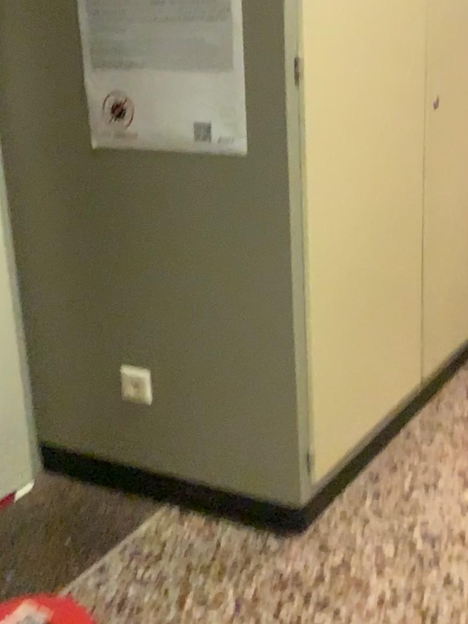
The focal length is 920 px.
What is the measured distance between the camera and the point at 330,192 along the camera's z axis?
2074 millimetres

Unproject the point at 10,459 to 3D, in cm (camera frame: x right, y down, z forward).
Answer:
(-61, 40, 253)

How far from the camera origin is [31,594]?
2.16 m

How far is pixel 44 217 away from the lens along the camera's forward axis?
2.31 meters

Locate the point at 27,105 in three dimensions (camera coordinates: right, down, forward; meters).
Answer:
(-0.51, -0.51, 2.21)

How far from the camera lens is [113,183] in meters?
2.16

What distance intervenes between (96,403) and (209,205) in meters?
0.69

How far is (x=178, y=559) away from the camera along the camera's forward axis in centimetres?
227

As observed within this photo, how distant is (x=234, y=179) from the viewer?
2.00 meters

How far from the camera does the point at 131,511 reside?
246cm

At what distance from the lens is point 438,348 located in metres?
2.84

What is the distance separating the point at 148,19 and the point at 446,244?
1.21 metres

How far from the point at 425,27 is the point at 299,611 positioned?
147 cm

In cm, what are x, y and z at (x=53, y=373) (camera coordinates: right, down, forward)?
(-49, 17, 248)

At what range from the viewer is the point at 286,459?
2217 mm

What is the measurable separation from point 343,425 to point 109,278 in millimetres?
699
